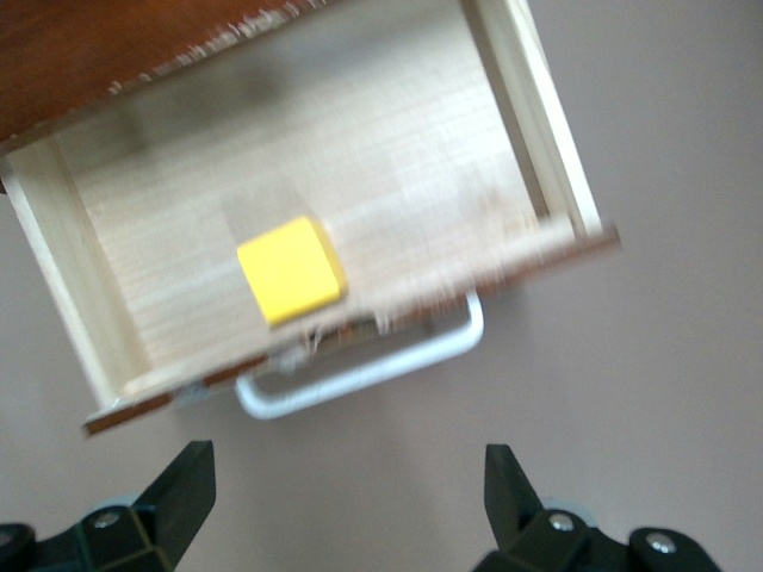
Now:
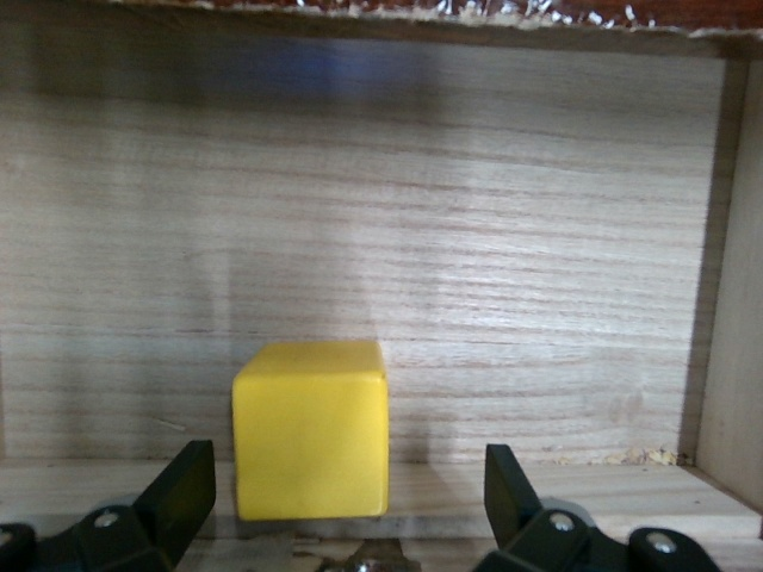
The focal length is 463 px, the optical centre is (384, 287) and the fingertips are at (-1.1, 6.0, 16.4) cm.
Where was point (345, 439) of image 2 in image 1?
[302, 259]
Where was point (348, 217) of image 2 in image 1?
[274, 160]
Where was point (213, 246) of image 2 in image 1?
[212, 207]
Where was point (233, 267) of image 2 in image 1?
[226, 213]
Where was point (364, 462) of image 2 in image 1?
[317, 268]
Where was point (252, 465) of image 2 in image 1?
[260, 292]
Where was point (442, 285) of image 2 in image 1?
[341, 173]
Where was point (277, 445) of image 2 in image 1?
[268, 275]
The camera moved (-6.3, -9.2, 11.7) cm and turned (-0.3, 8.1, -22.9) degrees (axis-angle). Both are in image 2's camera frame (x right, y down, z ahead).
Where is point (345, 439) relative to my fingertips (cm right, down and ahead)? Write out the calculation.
Same point in image 1: (302, 259)
Lens distortion: small
With the camera's turn undone = (302, 259) rotated by (0.3, -8.1, 22.9) degrees = (253, 212)
Shift in y = 212 - 439 = -227 px
Pixels from centre = 212 - 287 = -75 px
Depth = (focal length × move down - pixels from centre × move ahead) / shift = (463 × (-9.2) - (-75) × 11.7) / (-227) = (-4259.6 - (-877.5)) / (-227) = -3382.1 / (-227) = 14.9 cm
Right of the camera = (x - centre x) × depth / focal length = (345 - 384) × 14.9 / 463 = -1.3 cm
Down from the camera = (y - centre y) × depth / focal length = (439 - 287) × 14.9 / 463 = 4.9 cm
From the fingertips = (right, down, depth) - fingertips = (-1.3, 4.9, 14.9) - (-1.1, 6.0, 16.4) = (-0.2, -1.1, -1.5) cm
If I closed now, would that point be between the fingertips? maybe
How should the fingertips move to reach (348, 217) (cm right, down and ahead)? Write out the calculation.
Same point in image 1: (274, 160)
Lens distortion: small
With the camera's turn undone = (274, 160) rotated by (0.3, -8.1, 22.9) degrees = (266, 106)
Shift in y = 106 - 217 = -111 px
Pixels from centre = 106 - 287 = -181 px
Depth = (focal length × move down - pixels from centre × move ahead) / shift = (463 × (-9.2) - (-181) × 11.7) / (-111) = (-4259.6 - (-2117.7)) / (-111) = -2141.9 / (-111) = 19.3 cm
Right of the camera = (x - centre x) × depth / focal length = (348 - 384) × 19.3 / 463 = -1.5 cm
Down from the camera = (y - centre y) × depth / focal length = (217 - 287) × 19.3 / 463 = -2.9 cm
From the fingertips = (right, down, depth) - fingertips = (-1.5, -2.9, 19.3) - (-1.1, 6.0, 16.4) = (-0.4, -8.9, 2.9) cm
If I closed now, would that point be between the fingertips? no
